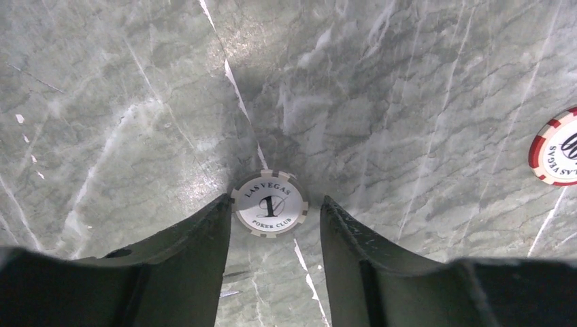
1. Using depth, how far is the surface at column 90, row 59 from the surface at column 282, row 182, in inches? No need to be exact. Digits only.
4
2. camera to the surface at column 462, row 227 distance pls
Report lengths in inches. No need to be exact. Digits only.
6
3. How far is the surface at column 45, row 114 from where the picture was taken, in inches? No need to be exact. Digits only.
5
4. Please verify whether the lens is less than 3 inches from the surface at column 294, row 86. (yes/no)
no
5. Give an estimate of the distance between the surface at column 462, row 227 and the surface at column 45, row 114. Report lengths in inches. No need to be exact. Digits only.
8
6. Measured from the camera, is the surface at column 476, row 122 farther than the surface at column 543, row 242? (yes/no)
no
